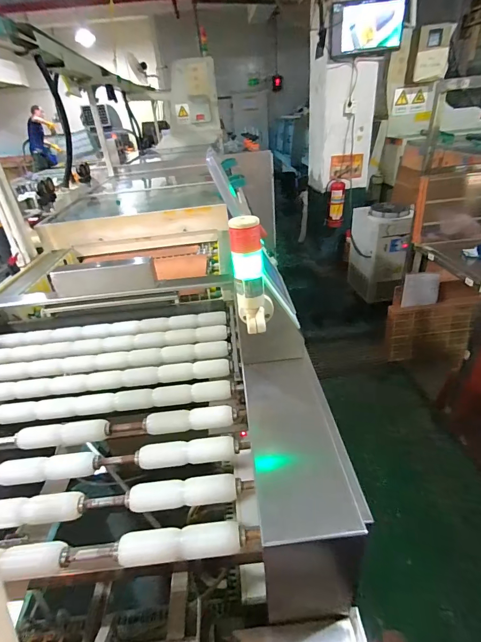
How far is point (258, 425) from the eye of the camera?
0.62 meters

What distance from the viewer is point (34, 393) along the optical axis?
842 millimetres

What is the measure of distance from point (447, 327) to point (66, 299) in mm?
2207

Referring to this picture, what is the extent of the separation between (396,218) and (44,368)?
2.44 meters

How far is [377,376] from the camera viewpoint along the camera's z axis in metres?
2.25

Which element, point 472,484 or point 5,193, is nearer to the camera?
point 5,193

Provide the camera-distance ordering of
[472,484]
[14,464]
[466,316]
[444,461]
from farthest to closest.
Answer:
[466,316], [444,461], [472,484], [14,464]

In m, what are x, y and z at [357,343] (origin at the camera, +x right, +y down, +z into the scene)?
(0.805, 0.152, 2.329)

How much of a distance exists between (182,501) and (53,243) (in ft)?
4.97

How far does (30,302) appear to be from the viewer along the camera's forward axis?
122.8cm

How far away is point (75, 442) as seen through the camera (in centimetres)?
74.3

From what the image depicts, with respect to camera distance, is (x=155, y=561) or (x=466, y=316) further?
(x=466, y=316)

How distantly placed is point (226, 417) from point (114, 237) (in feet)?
4.26

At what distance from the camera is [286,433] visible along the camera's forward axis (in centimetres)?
59.1

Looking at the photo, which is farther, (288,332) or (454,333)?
(454,333)

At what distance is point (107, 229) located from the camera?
1.67 metres

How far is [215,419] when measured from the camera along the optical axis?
70.9 cm

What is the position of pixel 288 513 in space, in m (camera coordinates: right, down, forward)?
(0.068, 0.271, 0.479)

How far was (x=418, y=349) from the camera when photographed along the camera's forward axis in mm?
1982

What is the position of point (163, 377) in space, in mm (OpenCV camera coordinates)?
(-190, 140, 834)

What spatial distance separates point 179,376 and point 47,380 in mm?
335

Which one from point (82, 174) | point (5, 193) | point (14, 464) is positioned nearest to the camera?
point (14, 464)

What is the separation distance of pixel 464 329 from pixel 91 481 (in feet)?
7.39
